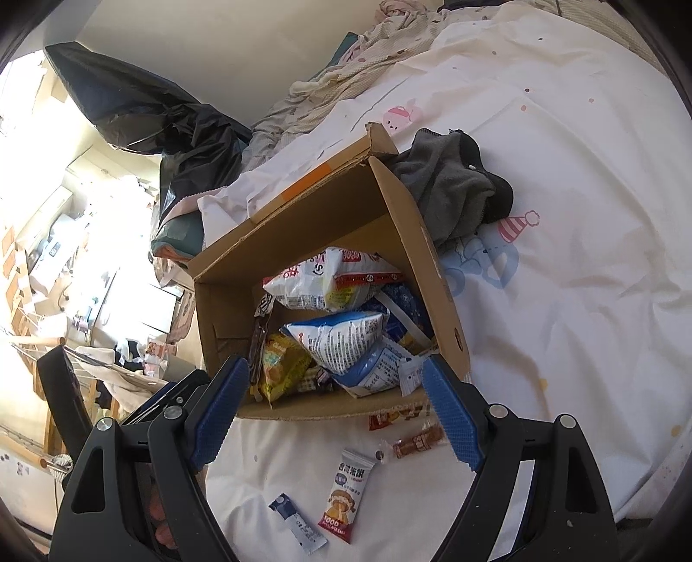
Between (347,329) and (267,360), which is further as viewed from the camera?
(267,360)

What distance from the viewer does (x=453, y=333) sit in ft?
0.598

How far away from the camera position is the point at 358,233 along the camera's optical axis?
298 millimetres

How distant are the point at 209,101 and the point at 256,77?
0.320 metres

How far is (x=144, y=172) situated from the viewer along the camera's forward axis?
2.503m

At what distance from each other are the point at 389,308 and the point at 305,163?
52.4 cm

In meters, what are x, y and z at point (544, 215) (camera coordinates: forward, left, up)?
(0.199, -0.210, 0.072)

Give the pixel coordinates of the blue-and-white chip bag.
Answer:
[346, 340]

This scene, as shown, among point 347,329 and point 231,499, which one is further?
point 231,499

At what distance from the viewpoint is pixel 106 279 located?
1.923 metres

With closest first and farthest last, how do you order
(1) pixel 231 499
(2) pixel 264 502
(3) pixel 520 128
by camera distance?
1. (3) pixel 520 128
2. (2) pixel 264 502
3. (1) pixel 231 499

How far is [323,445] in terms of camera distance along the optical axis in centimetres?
26.4

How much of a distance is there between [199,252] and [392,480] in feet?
2.102

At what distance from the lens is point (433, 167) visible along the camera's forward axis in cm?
25.5

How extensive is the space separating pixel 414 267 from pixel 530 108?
1.047ft

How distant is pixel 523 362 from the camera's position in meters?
0.174

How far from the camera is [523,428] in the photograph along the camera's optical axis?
0.060m

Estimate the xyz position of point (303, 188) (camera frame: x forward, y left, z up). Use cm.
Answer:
(39.3, 4.9, 15.4)
